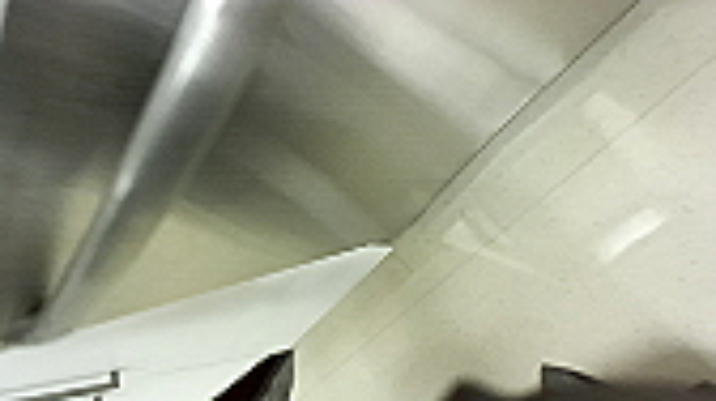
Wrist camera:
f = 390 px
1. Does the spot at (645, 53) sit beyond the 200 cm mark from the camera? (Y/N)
N.
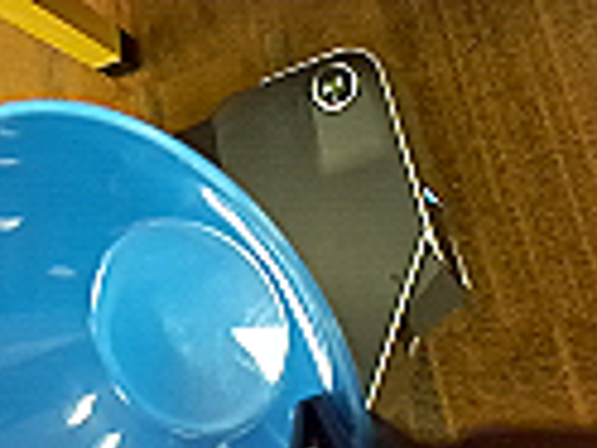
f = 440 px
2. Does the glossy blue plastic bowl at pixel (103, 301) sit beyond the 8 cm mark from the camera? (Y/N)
Y.
